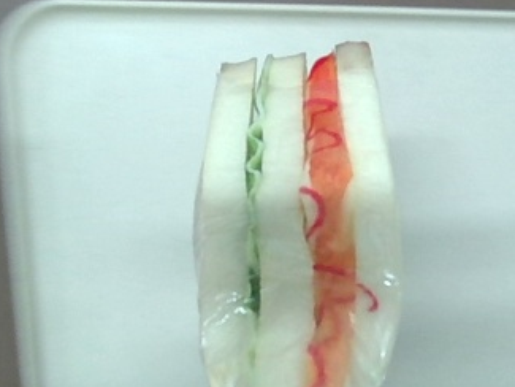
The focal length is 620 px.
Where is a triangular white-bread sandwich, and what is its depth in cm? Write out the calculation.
Position in the image: (298, 292)
Opposite edges: (201, 327), (400, 312)
Span in pixels = √((400 - 201)² + (327 - 312)²) = 200 px
Physical span ≈ 4.5 cm
Depth = focal length × physical span / span in pixels = 620 × 4.5 / 200 = 13.9 cm
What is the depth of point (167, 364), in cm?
36.3
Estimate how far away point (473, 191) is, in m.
0.372
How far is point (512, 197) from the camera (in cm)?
37.7
